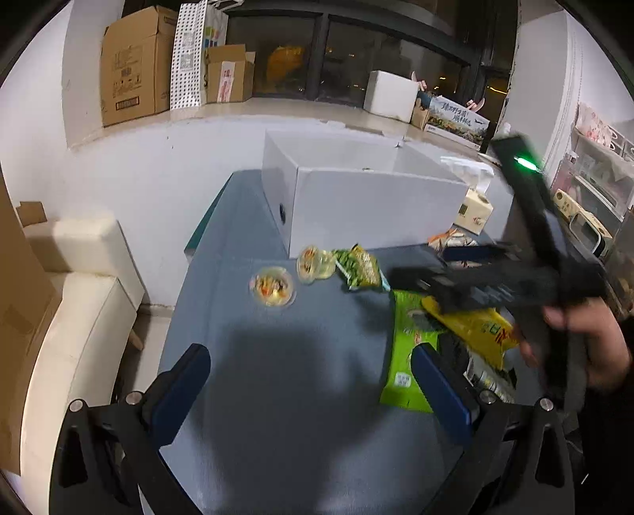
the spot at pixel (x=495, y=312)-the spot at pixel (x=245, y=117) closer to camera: spot at pixel (x=495, y=312)
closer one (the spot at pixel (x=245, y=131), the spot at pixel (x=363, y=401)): spot at pixel (x=363, y=401)
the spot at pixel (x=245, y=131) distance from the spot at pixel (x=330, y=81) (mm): 640
